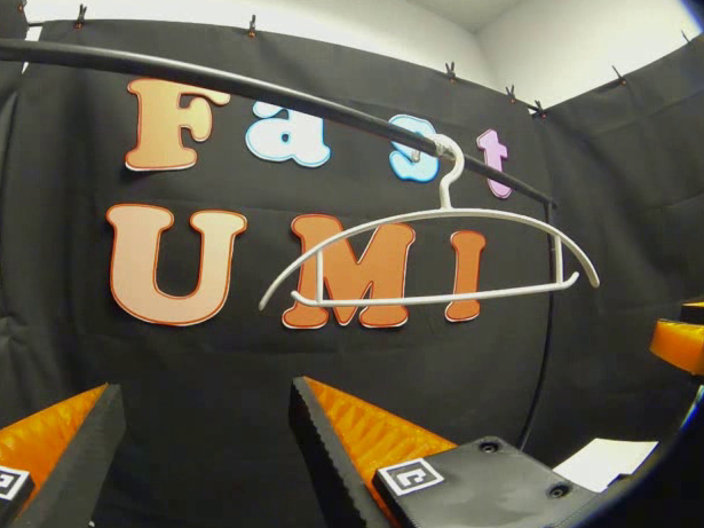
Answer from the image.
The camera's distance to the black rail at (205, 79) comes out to 222 mm.
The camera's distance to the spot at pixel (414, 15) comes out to 1770 mm.
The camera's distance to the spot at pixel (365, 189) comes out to 962 mm.
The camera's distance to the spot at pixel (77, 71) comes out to 655 mm.
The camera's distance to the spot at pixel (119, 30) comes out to 731 mm.
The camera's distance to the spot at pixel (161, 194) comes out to 749 mm.
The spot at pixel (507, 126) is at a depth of 1298 mm.
